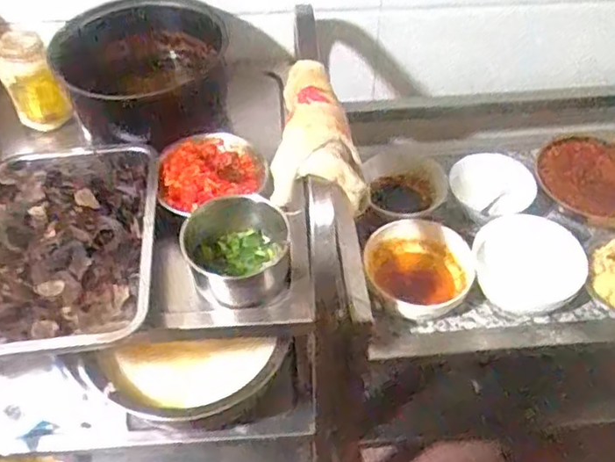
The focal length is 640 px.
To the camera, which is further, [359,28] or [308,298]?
[359,28]

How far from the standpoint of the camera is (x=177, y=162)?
32.56 inches

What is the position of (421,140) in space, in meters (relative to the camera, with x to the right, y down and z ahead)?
(0.203, -0.161, 1.144)

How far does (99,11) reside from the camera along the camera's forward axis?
3.040 ft

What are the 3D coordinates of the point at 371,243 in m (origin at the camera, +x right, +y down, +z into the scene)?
(0.090, 0.018, 0.900)

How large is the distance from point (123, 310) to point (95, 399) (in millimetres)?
275

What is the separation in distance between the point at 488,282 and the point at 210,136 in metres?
0.43

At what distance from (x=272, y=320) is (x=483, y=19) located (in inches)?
26.86

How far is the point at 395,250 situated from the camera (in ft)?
3.02

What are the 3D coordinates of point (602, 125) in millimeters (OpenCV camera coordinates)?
(515, -185, 1125)

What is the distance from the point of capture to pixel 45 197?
77.3 cm

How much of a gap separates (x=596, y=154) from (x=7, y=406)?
0.97 m

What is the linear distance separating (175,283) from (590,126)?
2.624ft

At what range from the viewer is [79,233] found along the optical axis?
0.75 m

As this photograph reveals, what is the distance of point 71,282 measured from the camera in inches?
28.46

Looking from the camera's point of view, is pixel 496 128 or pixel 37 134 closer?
pixel 37 134

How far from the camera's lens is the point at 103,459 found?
3.948ft

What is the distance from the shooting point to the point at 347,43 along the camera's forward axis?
1.11 metres

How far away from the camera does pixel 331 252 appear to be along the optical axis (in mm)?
714

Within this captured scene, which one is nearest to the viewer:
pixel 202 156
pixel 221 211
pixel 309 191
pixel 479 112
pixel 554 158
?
pixel 309 191

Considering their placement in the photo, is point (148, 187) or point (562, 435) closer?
point (148, 187)

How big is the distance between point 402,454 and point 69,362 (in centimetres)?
69.3

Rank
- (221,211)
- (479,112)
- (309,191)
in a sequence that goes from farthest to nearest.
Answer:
(479,112) → (221,211) → (309,191)
